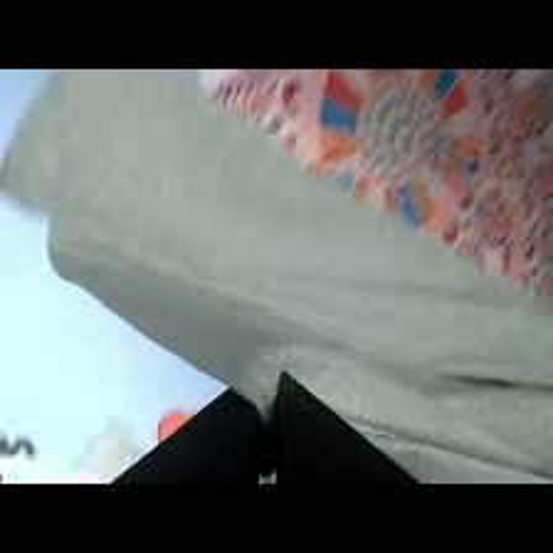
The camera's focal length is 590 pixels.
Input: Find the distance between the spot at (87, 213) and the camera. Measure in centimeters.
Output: 38.2 centimeters.
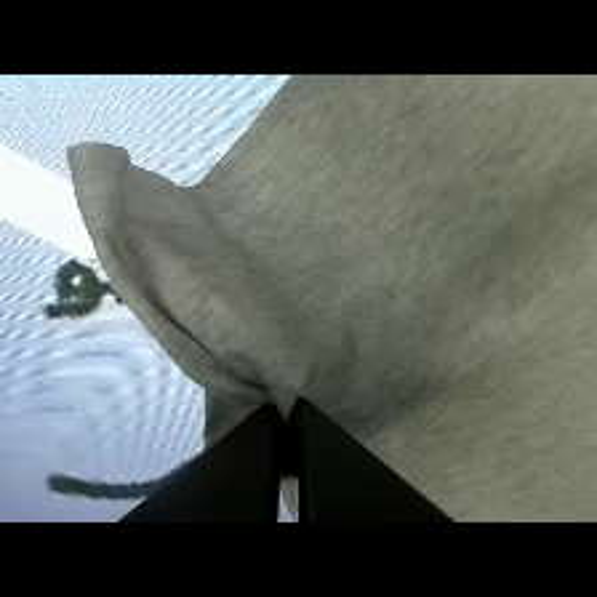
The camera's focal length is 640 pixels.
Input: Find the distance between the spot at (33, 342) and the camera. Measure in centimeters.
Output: 24.3 centimeters.
